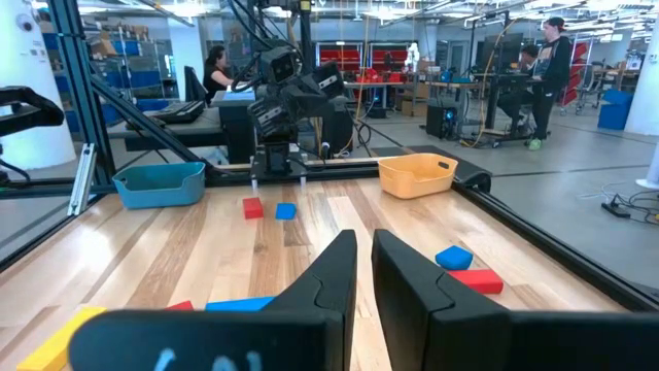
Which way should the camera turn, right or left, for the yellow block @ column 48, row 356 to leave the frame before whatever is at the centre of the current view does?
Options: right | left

right

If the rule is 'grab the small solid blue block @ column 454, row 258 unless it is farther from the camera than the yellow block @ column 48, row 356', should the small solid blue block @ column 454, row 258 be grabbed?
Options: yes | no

no

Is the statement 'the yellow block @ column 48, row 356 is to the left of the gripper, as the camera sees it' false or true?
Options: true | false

true

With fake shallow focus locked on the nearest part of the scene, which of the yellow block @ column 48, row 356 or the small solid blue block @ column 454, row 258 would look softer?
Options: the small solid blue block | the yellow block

the small solid blue block

